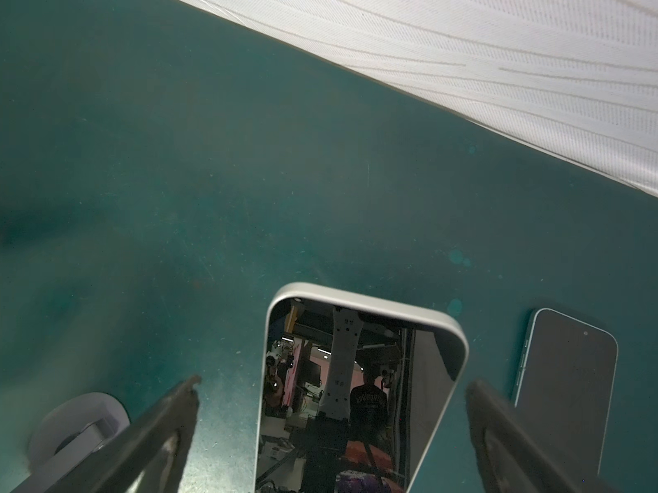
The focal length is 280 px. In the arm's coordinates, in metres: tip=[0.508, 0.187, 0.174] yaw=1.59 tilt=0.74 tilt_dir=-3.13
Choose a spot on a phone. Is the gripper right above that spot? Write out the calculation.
Phone: at (569, 358)
Spot straight below the gripper: (330, 388)
Offset right in the picture ≈ 0.202 m
Offset up in the picture ≈ -0.008 m (as if seen from straight overhead; perspective puts the point's pixel above the landing spot)
Picture right, in the arm's axes = (cos(yaw), sin(yaw)) = (cos(1.59), sin(1.59)) = (-0.019, 1.000)
Picture up, in the arm's axes = (-sin(yaw), cos(yaw)) = (-1.000, -0.019)
Move = offset right · picture right + offset up · picture up = 0.202 · (-0.019, 1.000) + (-0.008) · (-1.000, -0.019) = (0.004, 0.202) m
New position = tip + move = (0.508, 0.187) + (0.004, 0.202) = (0.512, 0.389) m
Length of the move = √(0.004² + 0.202²) = 0.202 m
Lined up (within 0.02 m)? 0.202 ≥ 0.02, so no
